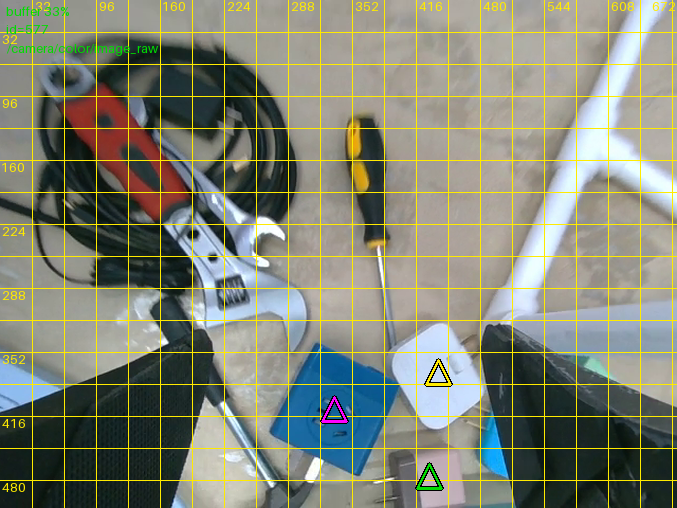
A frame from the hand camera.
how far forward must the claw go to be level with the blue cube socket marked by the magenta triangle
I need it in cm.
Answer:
3.0
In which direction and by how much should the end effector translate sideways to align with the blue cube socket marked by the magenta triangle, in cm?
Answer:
1.7 to the left
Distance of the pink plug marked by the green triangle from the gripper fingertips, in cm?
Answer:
19.7
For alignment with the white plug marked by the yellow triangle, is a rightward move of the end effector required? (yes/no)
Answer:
yes
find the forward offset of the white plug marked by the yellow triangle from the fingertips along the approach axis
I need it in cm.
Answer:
7.2
